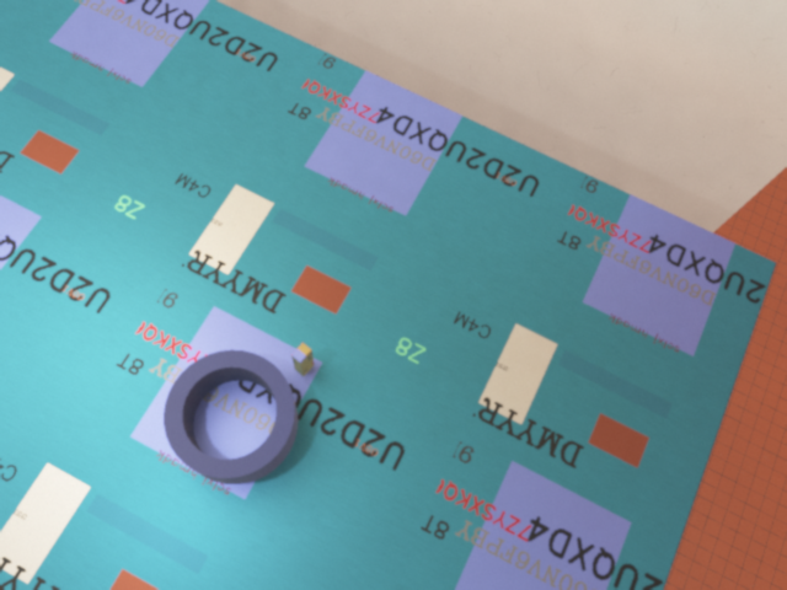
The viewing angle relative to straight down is 20 degrees.
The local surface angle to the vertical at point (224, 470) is 90 degrees.
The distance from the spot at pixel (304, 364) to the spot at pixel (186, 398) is 101 millimeters.
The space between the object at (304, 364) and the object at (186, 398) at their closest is 16 millimeters.
